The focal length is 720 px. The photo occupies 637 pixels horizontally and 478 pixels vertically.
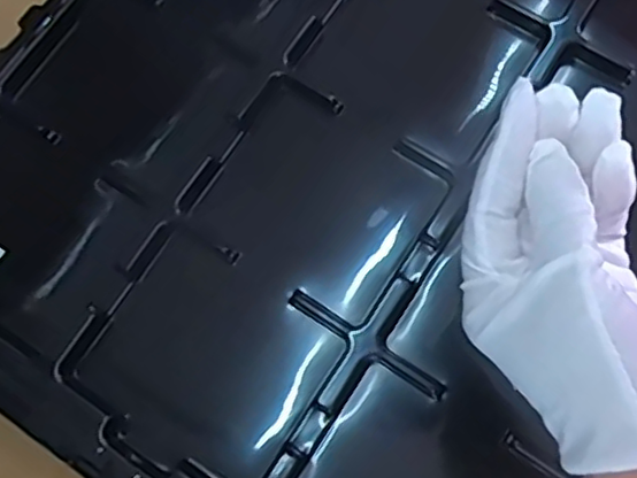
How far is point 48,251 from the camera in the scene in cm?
33.2

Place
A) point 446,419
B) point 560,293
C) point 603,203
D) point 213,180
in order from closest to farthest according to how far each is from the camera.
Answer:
point 560,293, point 603,203, point 446,419, point 213,180

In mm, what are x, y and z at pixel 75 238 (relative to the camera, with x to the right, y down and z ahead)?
(-107, -1, 332)

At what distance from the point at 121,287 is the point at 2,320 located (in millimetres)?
52

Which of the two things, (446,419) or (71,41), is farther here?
(71,41)

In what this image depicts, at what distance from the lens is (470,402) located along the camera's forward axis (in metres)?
0.292

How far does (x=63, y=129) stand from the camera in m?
0.343

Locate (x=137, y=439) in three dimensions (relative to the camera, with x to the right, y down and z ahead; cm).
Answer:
(-7.3, 8.1, 30.7)

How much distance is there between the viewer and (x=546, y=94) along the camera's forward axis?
0.868ft

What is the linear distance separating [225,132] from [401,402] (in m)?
0.145

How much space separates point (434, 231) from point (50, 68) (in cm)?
19.7

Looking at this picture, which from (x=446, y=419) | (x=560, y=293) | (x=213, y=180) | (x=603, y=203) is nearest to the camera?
(x=560, y=293)

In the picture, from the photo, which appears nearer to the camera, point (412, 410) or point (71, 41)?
point (412, 410)

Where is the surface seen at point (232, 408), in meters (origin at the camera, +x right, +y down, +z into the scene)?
(-0.035, 0.071, 0.312)

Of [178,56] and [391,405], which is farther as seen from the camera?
[178,56]

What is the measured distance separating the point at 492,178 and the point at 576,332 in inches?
2.60

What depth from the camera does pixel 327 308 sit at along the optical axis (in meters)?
0.308

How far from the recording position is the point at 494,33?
0.355 metres

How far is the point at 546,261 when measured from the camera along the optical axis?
243 mm

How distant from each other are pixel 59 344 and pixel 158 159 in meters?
0.090

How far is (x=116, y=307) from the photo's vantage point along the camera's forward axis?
0.318m

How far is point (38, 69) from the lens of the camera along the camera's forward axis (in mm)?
348
